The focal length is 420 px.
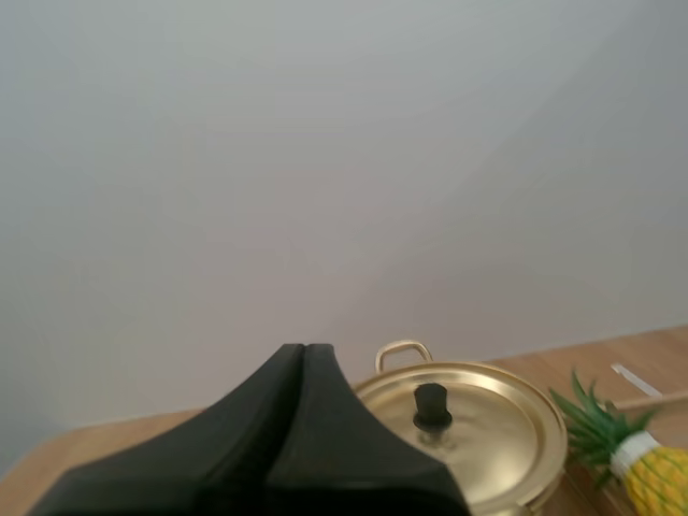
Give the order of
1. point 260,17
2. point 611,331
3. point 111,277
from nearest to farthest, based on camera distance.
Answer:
1. point 260,17
2. point 111,277
3. point 611,331

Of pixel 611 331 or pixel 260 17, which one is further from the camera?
pixel 611 331

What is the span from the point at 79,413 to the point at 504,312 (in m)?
0.528

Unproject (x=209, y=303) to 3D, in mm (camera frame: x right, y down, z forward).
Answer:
(-162, 53, 475)

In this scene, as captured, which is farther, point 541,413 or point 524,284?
point 524,284

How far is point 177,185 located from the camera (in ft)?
1.440

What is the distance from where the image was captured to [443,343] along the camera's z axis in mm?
506

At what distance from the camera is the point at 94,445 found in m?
0.466

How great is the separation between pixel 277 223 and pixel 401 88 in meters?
0.193

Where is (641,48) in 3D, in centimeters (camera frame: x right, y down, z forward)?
(31.1, -22.3, 44.4)

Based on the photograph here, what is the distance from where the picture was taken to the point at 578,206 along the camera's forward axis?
1.567 ft

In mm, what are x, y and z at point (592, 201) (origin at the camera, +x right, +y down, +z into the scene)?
(277, -64, 477)

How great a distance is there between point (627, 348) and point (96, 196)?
62.1 centimetres

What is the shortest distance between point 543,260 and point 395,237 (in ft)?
0.591

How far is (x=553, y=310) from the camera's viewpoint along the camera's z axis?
1.659 feet

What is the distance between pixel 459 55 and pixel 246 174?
0.254 m

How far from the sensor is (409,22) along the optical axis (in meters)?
0.419

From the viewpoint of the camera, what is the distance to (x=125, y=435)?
0.473 m

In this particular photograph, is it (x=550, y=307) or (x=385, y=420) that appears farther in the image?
(x=550, y=307)

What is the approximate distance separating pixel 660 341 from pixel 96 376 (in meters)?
0.672

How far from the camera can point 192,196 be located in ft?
1.454

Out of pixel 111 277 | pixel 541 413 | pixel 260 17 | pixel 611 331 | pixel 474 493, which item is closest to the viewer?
pixel 474 493

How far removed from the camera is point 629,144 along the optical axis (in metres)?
0.466
